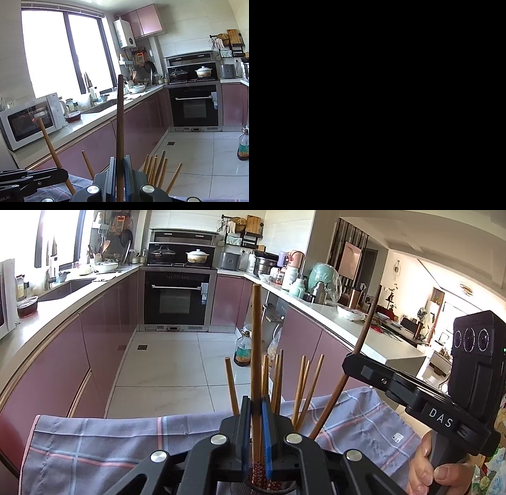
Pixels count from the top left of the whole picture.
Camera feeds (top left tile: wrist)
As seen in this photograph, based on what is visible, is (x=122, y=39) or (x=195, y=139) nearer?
(x=195, y=139)

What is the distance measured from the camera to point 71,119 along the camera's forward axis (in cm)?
108.1

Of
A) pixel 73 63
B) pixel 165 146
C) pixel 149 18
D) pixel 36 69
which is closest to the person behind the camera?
pixel 36 69

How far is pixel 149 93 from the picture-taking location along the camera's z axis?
5.766 ft

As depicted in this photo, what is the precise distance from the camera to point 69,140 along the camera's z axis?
780 millimetres

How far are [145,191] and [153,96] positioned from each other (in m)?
1.907

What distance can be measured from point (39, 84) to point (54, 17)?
3.124ft

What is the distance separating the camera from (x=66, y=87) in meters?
1.625

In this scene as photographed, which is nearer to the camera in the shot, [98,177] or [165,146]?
[98,177]

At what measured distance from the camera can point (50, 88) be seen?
56.33 inches

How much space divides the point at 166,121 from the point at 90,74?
4.553ft

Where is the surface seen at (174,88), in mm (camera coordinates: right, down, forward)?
(771, -213, 2184)

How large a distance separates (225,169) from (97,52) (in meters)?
2.317

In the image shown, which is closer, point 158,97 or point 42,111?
point 42,111

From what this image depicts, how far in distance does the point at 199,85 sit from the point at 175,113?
2.004 feet

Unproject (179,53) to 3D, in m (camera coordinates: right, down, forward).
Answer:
(1.009, -0.902, 2.506)

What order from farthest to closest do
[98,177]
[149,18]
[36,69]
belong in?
[149,18]
[36,69]
[98,177]

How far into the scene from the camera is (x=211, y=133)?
1.943m

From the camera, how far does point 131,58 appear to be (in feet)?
8.616

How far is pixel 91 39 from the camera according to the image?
6.905 ft

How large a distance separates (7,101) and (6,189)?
1.195 metres

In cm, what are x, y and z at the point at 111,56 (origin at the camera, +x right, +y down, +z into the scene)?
(-21.0, -75.6, 238.4)

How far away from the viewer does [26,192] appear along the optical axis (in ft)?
0.331
